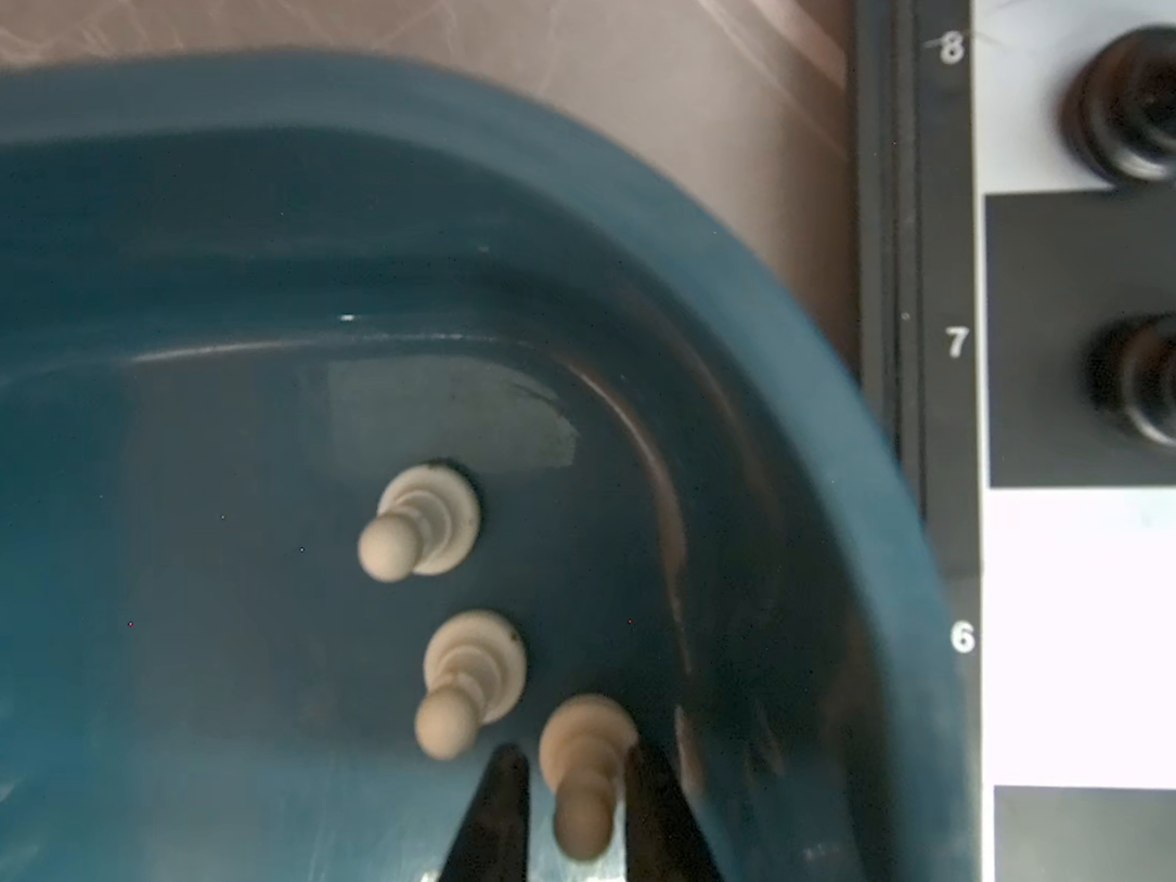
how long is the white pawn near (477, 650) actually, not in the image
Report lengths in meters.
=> Around 0.021 metres long.
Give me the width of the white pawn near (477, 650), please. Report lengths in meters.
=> About 0.015 metres across.
